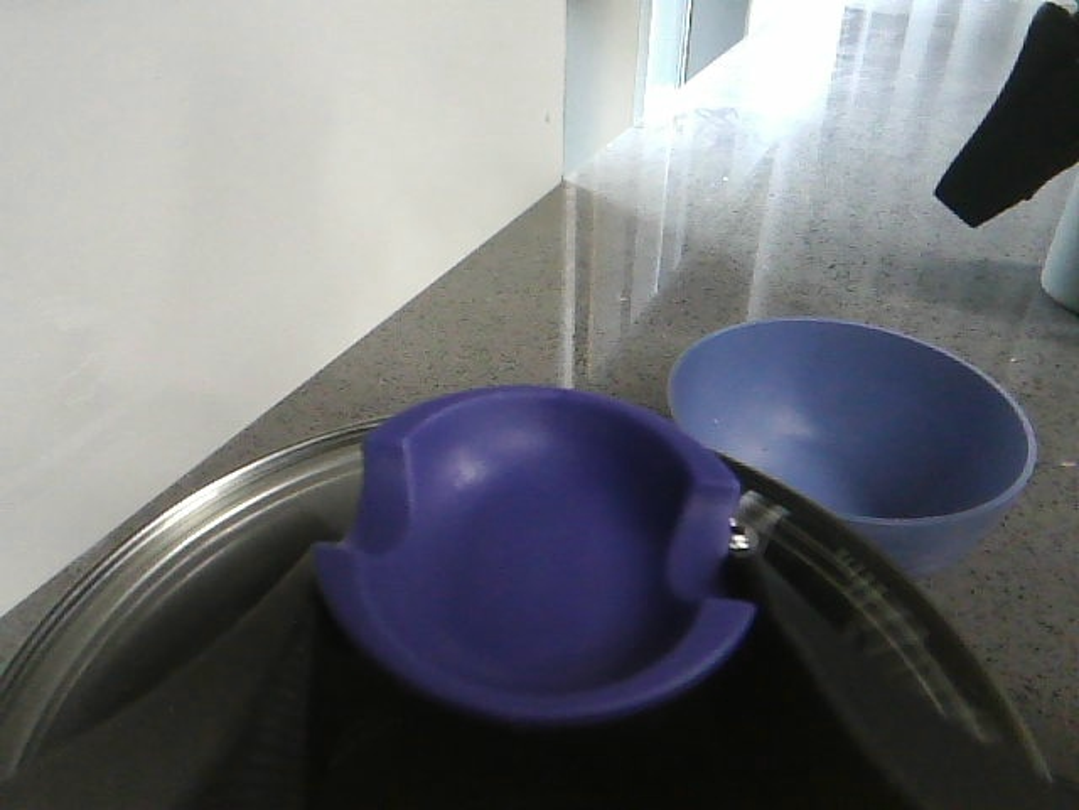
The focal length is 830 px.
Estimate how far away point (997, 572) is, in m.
0.370
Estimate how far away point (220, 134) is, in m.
0.388
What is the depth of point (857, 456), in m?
0.423
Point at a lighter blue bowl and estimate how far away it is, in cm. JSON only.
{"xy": [870, 421], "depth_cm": 42.6}
